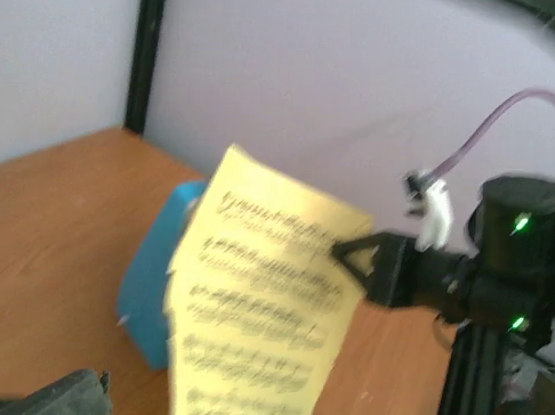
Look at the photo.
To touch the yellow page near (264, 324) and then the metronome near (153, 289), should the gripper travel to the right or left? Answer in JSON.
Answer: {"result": "left"}
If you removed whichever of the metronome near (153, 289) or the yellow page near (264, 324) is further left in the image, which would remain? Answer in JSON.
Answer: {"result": "the yellow page"}
